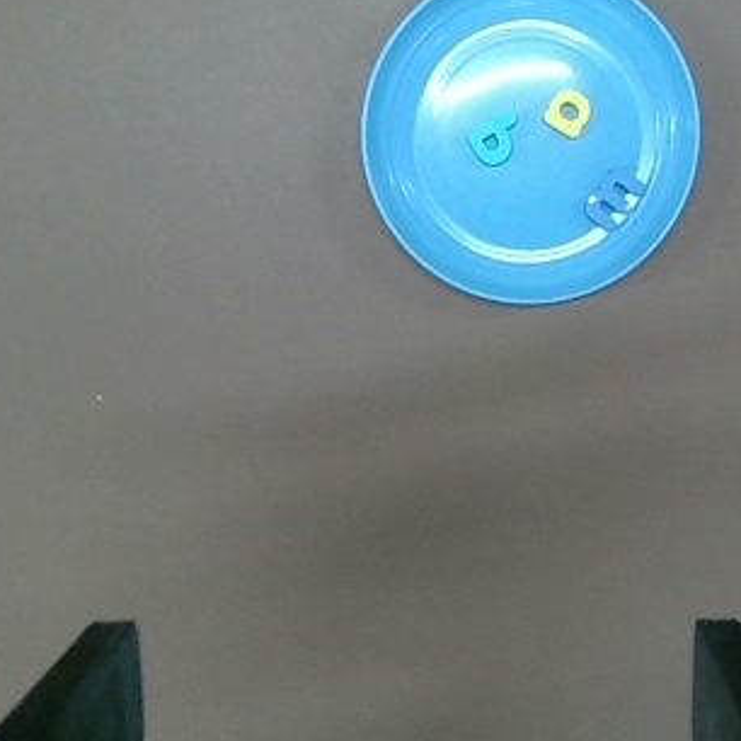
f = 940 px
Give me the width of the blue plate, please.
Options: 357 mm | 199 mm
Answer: 199 mm
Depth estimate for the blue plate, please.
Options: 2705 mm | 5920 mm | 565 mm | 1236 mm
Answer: 565 mm
